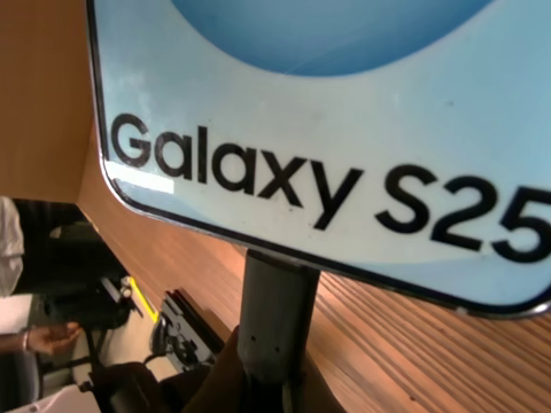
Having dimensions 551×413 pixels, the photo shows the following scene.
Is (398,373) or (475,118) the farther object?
(398,373)

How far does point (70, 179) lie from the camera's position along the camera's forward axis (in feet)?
2.346

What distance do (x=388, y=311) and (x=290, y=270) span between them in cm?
26.1

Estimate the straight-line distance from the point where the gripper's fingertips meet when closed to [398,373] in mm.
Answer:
244

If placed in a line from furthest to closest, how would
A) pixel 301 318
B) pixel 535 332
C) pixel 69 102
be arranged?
1. pixel 69 102
2. pixel 535 332
3. pixel 301 318

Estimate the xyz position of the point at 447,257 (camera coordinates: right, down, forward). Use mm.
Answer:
(21, 6, 45)

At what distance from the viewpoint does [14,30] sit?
1.821 ft

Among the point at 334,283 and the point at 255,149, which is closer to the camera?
the point at 255,149

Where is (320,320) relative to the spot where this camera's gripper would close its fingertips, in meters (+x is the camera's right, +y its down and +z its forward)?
(0.044, 0.071, 0.250)

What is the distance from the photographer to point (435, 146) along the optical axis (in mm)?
42

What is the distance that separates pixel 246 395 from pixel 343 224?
0.115 feet

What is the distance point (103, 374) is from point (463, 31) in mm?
371

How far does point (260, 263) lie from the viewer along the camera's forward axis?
6.9 cm

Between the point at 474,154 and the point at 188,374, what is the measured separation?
1.342 feet

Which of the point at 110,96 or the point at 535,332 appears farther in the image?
the point at 535,332

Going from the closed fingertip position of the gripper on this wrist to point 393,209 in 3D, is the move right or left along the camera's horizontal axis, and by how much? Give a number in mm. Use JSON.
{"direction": "right", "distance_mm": 17}

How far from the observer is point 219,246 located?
17.43 inches

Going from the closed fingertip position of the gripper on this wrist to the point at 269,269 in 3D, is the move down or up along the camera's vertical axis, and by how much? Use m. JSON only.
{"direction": "up", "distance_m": 0.023}

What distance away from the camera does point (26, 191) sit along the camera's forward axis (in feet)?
2.229

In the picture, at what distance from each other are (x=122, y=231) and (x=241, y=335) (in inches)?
23.42

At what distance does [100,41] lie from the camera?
2.14 inches

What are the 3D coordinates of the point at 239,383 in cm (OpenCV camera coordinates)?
(-0.6, 3.0, 6.3)

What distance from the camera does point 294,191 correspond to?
2.00 inches

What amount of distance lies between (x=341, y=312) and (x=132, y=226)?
1.283 feet

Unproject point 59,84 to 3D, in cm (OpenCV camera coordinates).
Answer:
(-37.2, -21.0, 62.7)

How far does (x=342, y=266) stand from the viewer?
0.052 metres

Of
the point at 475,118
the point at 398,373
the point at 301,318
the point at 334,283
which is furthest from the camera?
the point at 334,283
